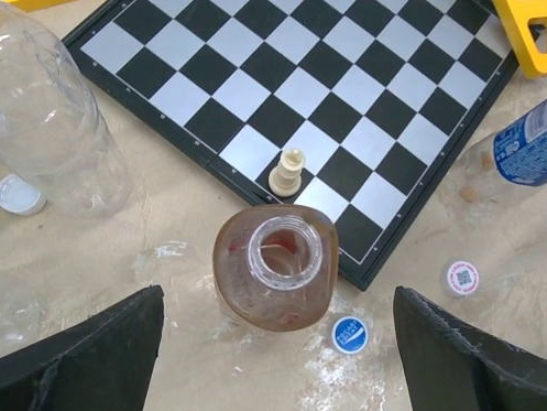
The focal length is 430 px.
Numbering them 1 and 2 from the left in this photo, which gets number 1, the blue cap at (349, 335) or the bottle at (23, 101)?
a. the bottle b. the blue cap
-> a
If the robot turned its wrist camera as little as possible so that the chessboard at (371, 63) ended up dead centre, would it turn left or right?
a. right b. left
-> a
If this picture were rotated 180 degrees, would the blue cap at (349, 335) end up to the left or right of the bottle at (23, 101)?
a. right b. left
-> b
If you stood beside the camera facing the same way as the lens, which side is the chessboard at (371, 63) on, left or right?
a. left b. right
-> b
